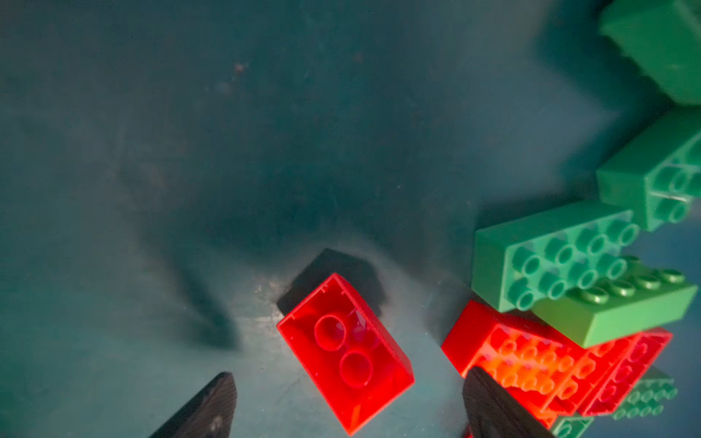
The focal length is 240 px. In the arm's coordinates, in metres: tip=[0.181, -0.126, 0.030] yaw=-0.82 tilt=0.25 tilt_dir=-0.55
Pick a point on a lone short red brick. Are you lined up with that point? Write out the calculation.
Lone short red brick: pixel (345, 352)
Where the gripper would land: (344, 375)
Error right in the picture ~ 0.001 m
Error up in the picture ~ 0.007 m
Picture right, in the arm's axes = (cos(yaw), sin(yaw)) = (cos(-0.82), sin(-0.82)) = (0.682, -0.731)
Picture up, in the arm's axes = (-sin(yaw), cos(yaw)) = (0.731, 0.682)
Move = error right * picture right + error up * picture up = 0.001 * (0.682, -0.731) + 0.007 * (0.731, 0.682) = (0.006, 0.004) m
Target = tip + move = (0.181, -0.126) + (0.006, 0.004) = (0.187, -0.122) m
Length of the move = sqrt(0.006**2 + 0.004**2) = 0.007 m
Lined up (within 0.02 m)? 0.007 < 0.02, so yes
